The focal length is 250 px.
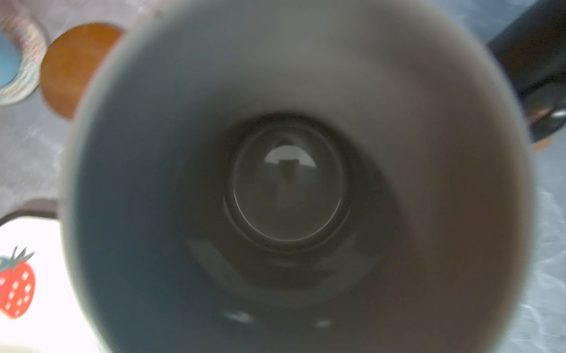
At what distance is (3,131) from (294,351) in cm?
38.8

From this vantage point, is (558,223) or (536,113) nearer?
(536,113)

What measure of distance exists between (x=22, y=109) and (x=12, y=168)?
6.4cm

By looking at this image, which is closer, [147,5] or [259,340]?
[259,340]

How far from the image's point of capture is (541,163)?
26.4 centimetres

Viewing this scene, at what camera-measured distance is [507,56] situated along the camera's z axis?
0.223 metres

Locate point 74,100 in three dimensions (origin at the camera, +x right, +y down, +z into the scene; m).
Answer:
(-0.225, -0.077, 0.267)

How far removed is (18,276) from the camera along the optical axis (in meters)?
0.247

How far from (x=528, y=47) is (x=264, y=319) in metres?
0.270

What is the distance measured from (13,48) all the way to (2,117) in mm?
73

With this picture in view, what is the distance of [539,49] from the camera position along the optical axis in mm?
199

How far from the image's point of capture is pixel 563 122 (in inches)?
7.51

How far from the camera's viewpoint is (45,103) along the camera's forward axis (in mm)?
279

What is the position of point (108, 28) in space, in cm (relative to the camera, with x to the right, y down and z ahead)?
(-19.7, -15.6, 28.0)

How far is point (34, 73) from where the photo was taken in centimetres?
27.7

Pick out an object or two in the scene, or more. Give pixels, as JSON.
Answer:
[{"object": "grey cup", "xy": [289, 180]}]

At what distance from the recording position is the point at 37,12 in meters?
0.296

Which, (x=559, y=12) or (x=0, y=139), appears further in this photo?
(x=0, y=139)
